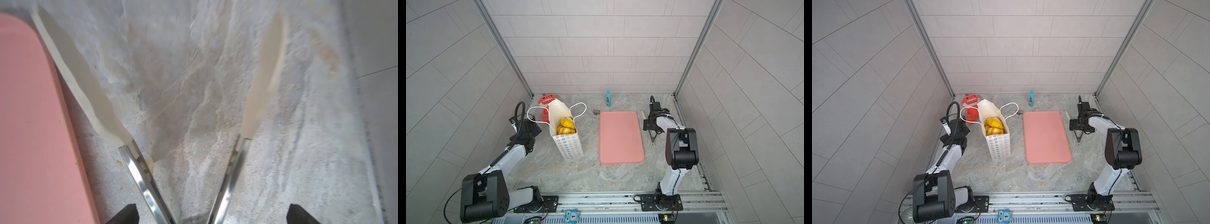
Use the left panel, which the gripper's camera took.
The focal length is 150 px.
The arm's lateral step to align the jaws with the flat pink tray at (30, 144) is 15.5 cm to the left.
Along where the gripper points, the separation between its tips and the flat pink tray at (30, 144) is 5.4 cm.
